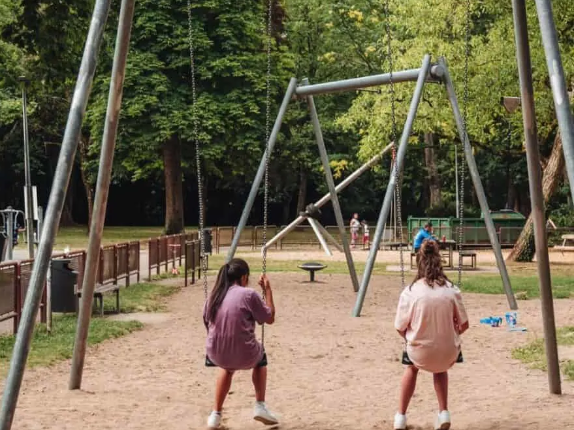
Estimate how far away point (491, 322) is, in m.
15.234
